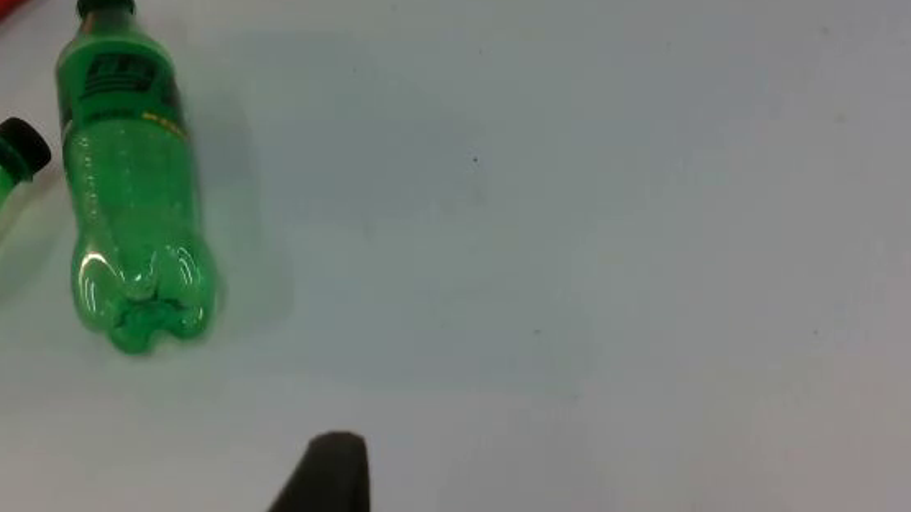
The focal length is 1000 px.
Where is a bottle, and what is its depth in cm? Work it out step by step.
Position in the image: (141, 268)
Edge pixels: (65, 168), (192, 158)
Size in the image = sqrt((192 - 65)^2 + (168 - 158)^2) = 127 px
Physical size: about 5.7 cm
Distance from the camera = focal length * physical size / size in the image = 1000 * 5.7 / 127 = 44.9 cm
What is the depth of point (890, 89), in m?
0.559
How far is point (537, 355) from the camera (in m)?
0.452
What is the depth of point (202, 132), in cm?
54.8
